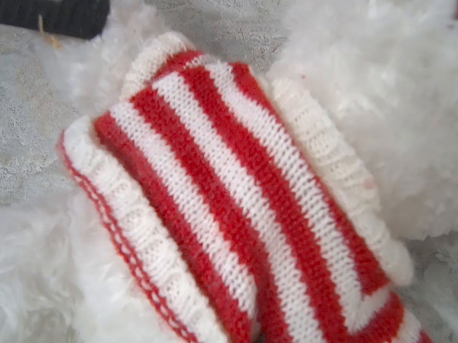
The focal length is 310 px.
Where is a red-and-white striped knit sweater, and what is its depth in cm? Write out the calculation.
Pixel: (255, 247)
Edges: (170, 327), (372, 181)
Apparent size = sqrt((372 - 170)^2 + (327 - 181)^2) = 249 px
Physical size: about 6.8 cm
Depth = focal length * physical size / apparent size = 310 * 6.8 / 249 = 8.5 cm
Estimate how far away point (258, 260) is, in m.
0.084
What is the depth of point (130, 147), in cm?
9.7
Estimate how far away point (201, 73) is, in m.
0.099
